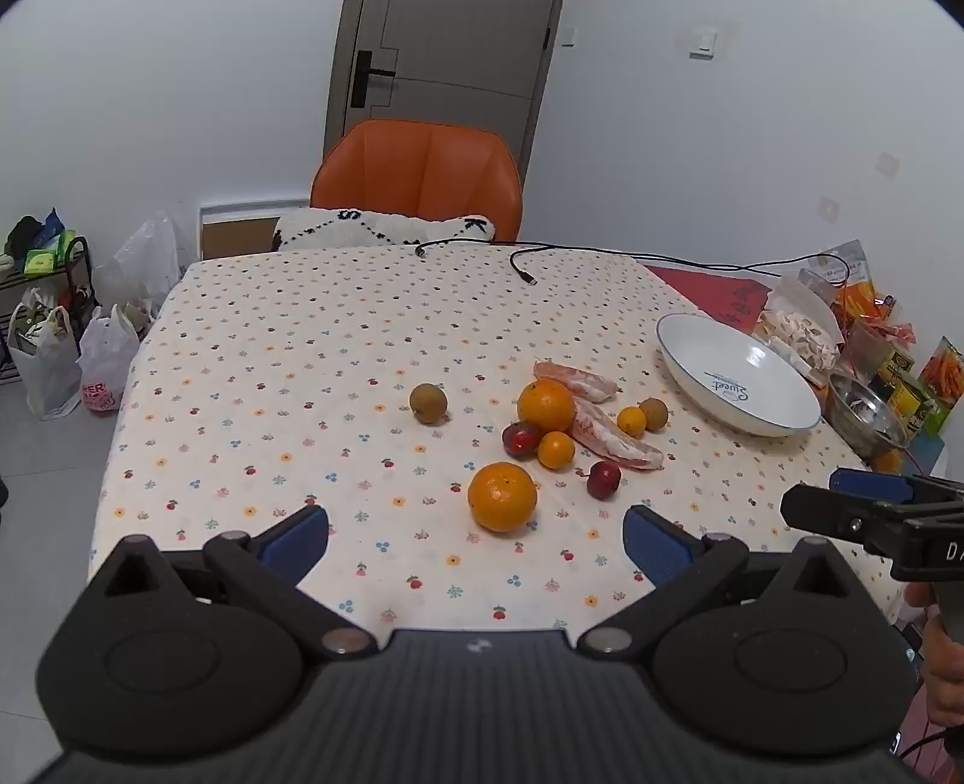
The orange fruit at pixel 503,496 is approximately 3.8 cm in width.
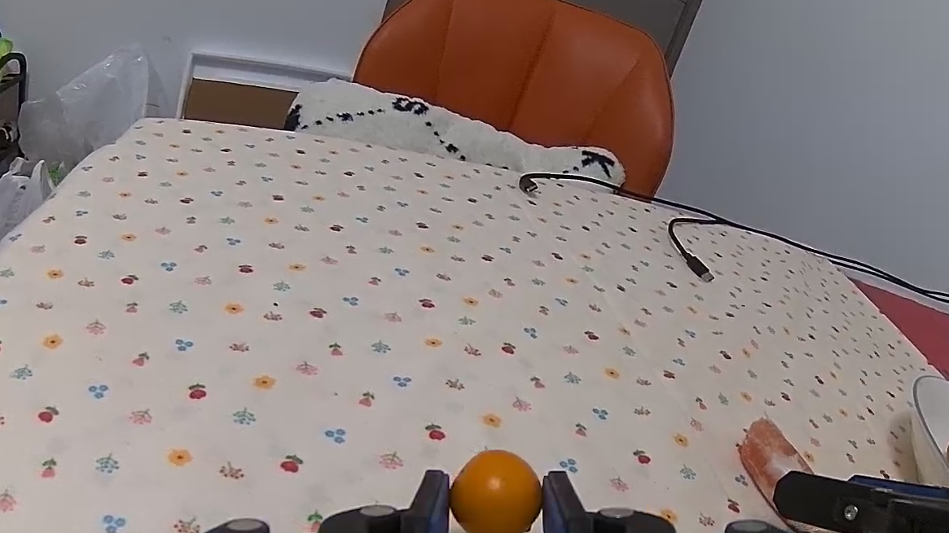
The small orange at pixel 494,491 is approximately 2.3 cm in width.
